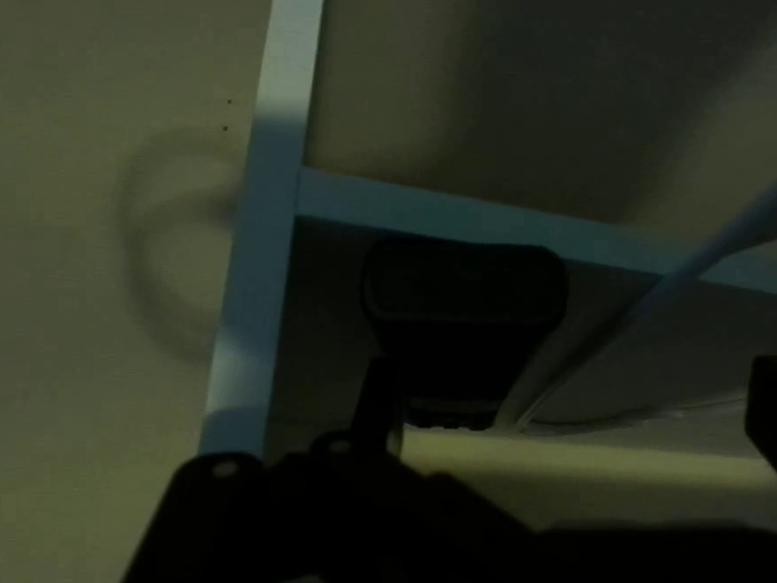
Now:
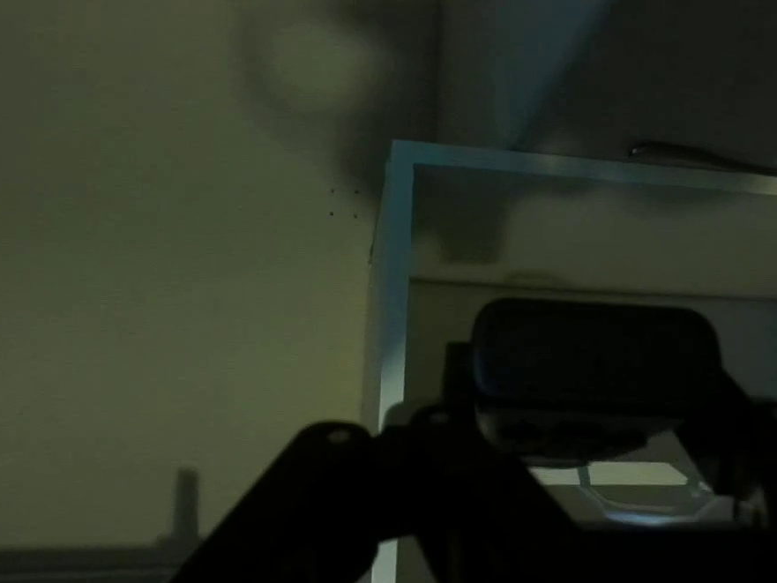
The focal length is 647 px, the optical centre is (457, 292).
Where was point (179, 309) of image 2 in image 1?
out of view
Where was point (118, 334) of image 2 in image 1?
out of view
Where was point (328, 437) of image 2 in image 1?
on the gripper
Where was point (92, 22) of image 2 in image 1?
out of view
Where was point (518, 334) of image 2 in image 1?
moved
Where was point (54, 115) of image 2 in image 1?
out of view
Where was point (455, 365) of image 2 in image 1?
on the gripper
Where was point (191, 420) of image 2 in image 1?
out of view
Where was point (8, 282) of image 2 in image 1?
out of view
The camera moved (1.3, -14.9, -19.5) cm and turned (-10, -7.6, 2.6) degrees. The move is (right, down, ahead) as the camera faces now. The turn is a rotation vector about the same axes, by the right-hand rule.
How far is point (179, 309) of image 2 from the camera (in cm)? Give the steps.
In image 1: out of view, so can't triangulate
Depth by eye ≈ 71.6 cm
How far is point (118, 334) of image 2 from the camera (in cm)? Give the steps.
In image 1: out of view, so can't triangulate
Depth by eye ≈ 70.2 cm
